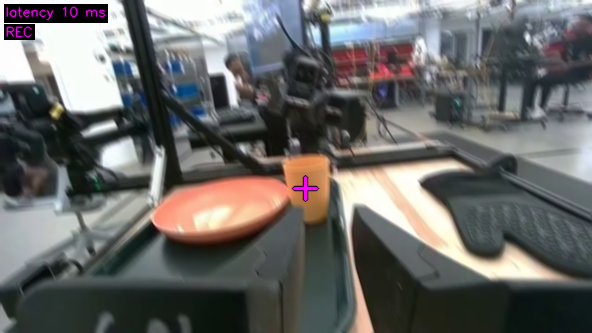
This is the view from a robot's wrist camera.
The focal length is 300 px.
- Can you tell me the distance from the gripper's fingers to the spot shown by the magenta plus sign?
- About 379mm.
